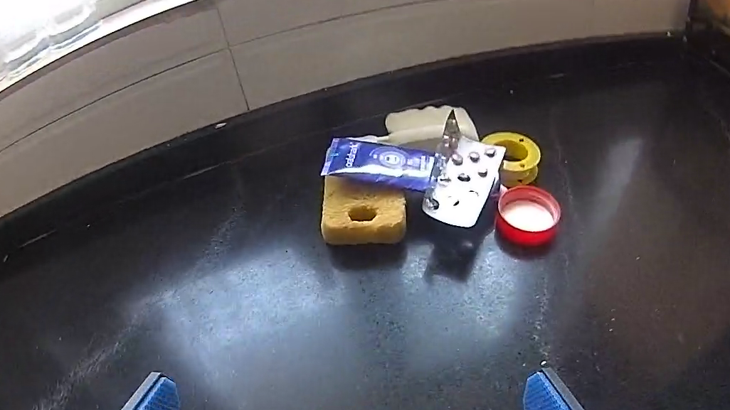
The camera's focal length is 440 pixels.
Reading the picture like a line of English text, which of the yellow sponge or the red lid would you reach first? Return JSON.
=> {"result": "the yellow sponge"}
If the yellow sponge slid into the red lid, which way would the red lid get knocked from the camera's view, left or right? Return JSON.
=> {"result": "right"}
